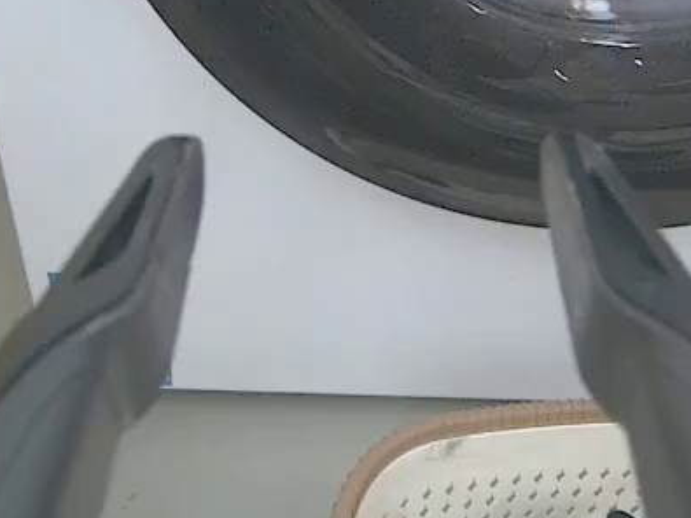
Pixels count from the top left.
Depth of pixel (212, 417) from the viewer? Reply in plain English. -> Pixel (212, 417) appears at a camera distance of 63.6 cm.
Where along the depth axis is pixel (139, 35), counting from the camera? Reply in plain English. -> In camera coordinates, pixel (139, 35) has a depth of 40.7 cm.
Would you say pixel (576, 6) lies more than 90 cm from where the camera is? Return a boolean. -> false
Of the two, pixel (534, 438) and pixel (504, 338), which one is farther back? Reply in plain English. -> Between pixel (534, 438) and pixel (504, 338), the greater distance from the camera belongs to pixel (504, 338).
